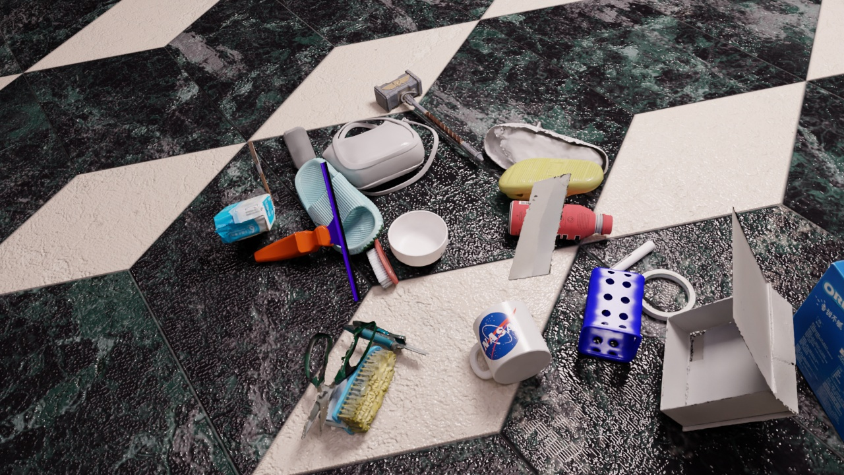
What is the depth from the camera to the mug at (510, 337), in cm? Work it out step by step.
Opposite edges: (509, 300), (509, 384)
Actual span parallel to the image plane ≈ 12.7 cm
Span in the image = 384 − 300 = 84 px
Focal length ≈ 610 px
Distance = focal length × actual span ÷ span in the image = 610 × 12.7 ÷ 84 = 92.2 cm
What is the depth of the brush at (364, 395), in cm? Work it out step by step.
Opposite edges: (379, 346), (344, 430)
Actual span parallel to the image plane ≈ 13.8 cm
Span in the image = √((379 − 344)² + (430 − 346)²) = 91 px
Distance = focal length × actual span ÷ span in the image = 610 × 13.8 ÷ 91 = 92.5 cm
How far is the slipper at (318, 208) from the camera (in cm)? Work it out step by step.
Opposite edges: (297, 170), (373, 240)
Actual span parallel to the image plane ≈ 19.2 cm
Span in the image = √((373 − 297)² + (240 − 170)²) = 103 px
Distance = focal length × actual span ÷ span in the image = 610 × 19.2 ÷ 103 = 113.7 cm
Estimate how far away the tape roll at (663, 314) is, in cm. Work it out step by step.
Opposite edges: (642, 301), (695, 300)
Actual span parallel to the image plane ≈ 8.6 cm
Span in the image = √((695 − 642)² + (301 − 300)²) = 53 px
Distance = focal length × actual span ÷ span in the image = 610 × 8.6 ÷ 53 = 99.0 cm
